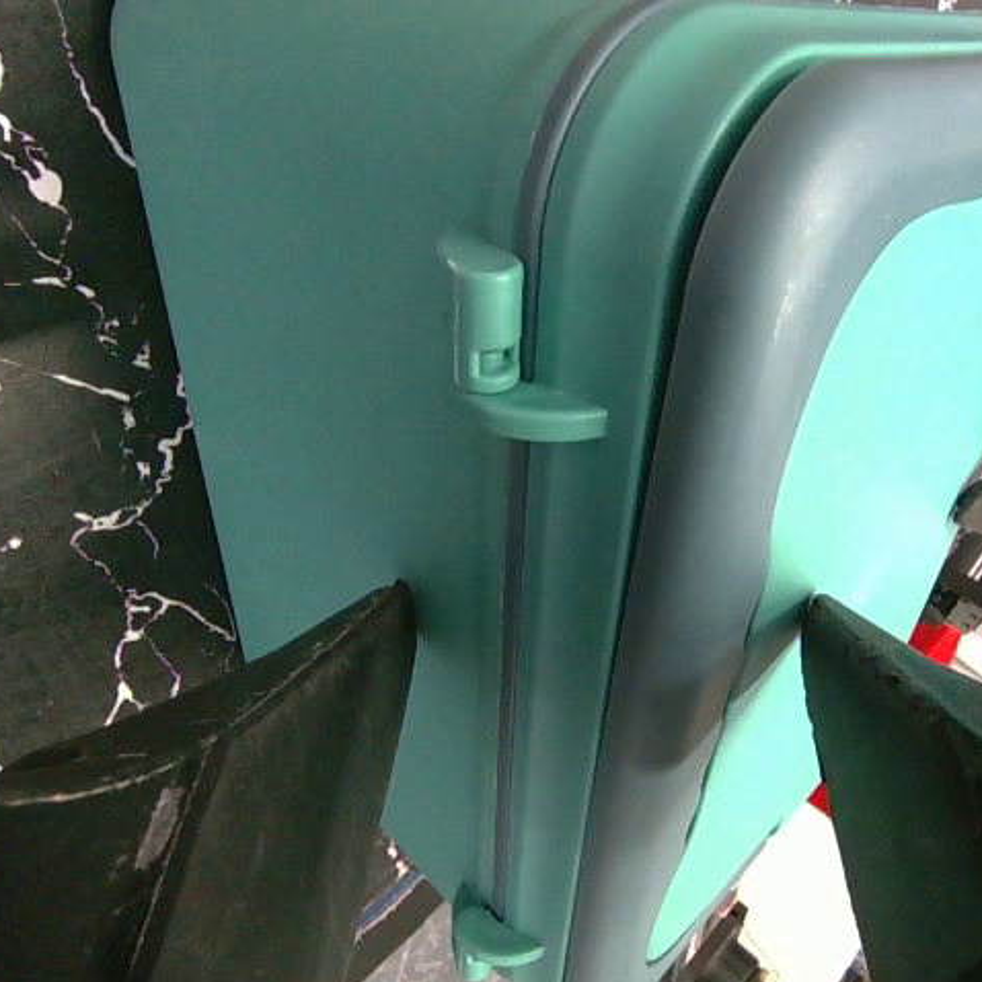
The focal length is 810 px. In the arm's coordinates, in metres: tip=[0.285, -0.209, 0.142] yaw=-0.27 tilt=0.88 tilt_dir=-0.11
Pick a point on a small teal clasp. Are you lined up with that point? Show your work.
Small teal clasp: pixel (485, 340)
Where the gripper would land if lowered vertically: (603, 600)
Gap right in the picture ≈ -0.020 m
Gap up in the picture ≈ 0.065 m
Picture right, in the arm's axes = (cos(yaw), sin(yaw)) = (cos(-0.27), sin(-0.27)) = (0.964, -0.267)
Picture up, in the arm's axes = (-sin(yaw), cos(yaw)) = (0.267, 0.964)
Move = gap right * picture right + gap up * picture up = -0.020 * (0.964, -0.267) + 0.065 * (0.267, 0.964) = (-0.002, 0.068) m
Target = tip + move = (0.285, -0.209) + (-0.002, 0.068) = (0.283, -0.141) m
Length of the move = sqrt((-0.002)^2 + 0.068^2) = 0.068 m
Lined up (within 0.02 m)? 0.068 >= 0.02, so no
